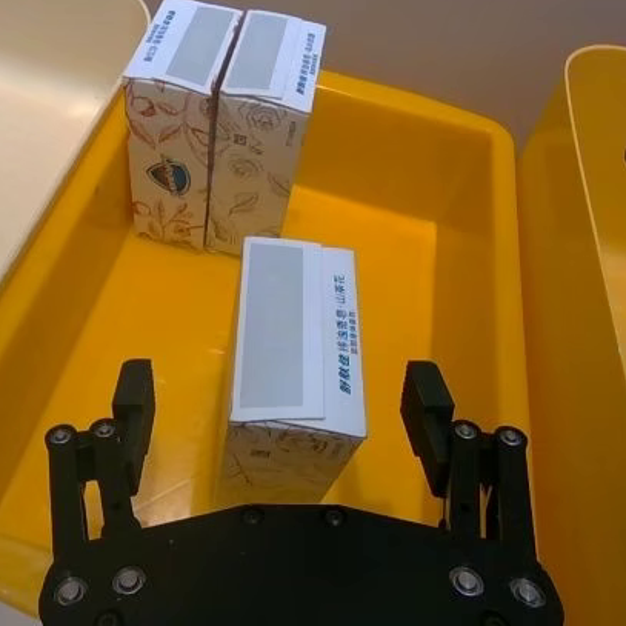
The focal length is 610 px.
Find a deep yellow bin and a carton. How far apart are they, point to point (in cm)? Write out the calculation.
Deep yellow bin: at (405, 176), depth ≈ 31.7 cm
Carton: at (173, 76), depth ≈ 22.9 cm
Offset in the image plane ≈ 11.5 cm
Depth offset = 31.7 - 22.9 = 8.8 cm
Distance = √(offset in the image plane² + depth offset²) = √(11.5² + 8.8²) = 14.5 cm
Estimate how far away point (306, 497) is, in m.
0.194
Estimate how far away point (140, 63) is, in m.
0.232
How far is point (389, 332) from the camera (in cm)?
29.3
